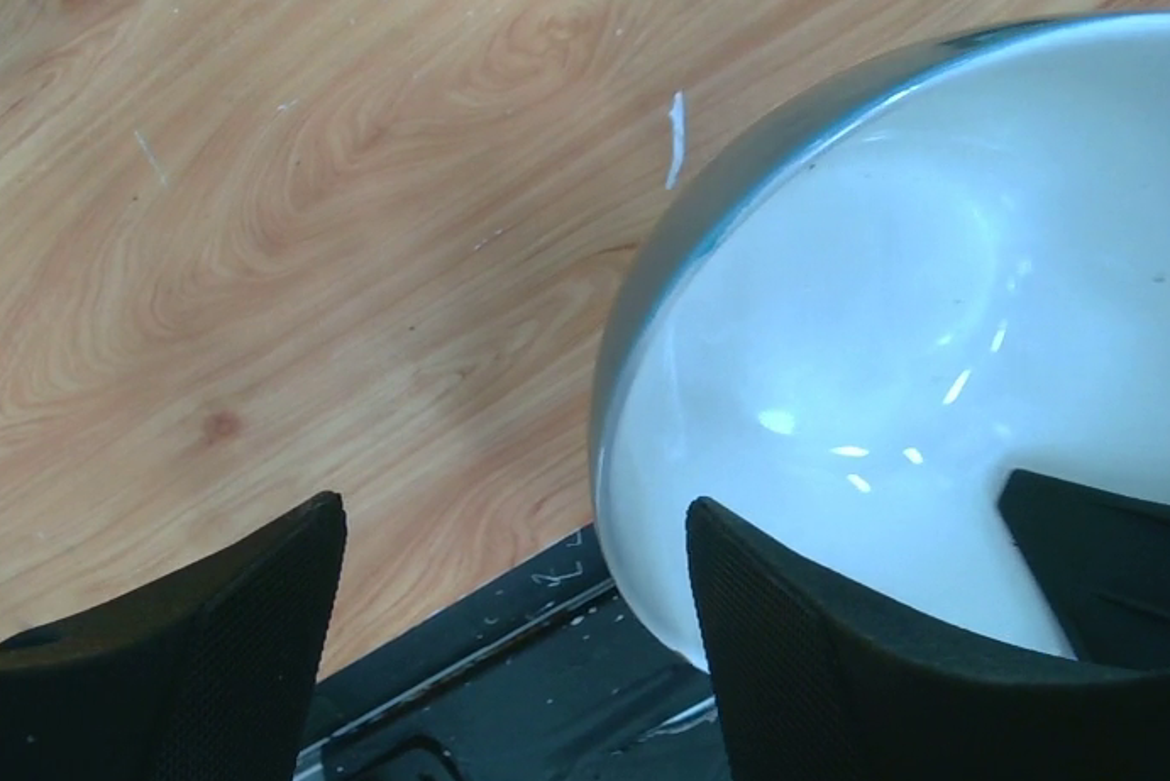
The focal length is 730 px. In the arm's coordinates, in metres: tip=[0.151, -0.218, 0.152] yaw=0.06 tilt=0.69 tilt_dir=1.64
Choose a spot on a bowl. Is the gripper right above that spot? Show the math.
Bowl: pixel (913, 321)
Going straight down, the gripper lands at: (520, 393)
Offset right in the image ≈ 0.106 m
Offset up in the image ≈ 0.036 m
Image right, in the arm's axes = (cos(yaw), sin(yaw)) = (cos(0.06), sin(0.06)) = (0.998, 0.060)
Image up, in the arm's axes = (-sin(yaw), cos(yaw)) = (-0.060, 0.998)
Move = offset right × image right + offset up × image up = 0.106 × (0.998, 0.060) + 0.036 × (-0.060, 0.998) = (0.104, 0.042) m
New position = tip + move = (0.151, -0.218) + (0.104, 0.042) = (0.255, -0.176) m
Length of the move = √(0.104² + 0.042²) = 0.112 m
Lined up (within 0.02 m)? 0.112 ≥ 0.02, so no
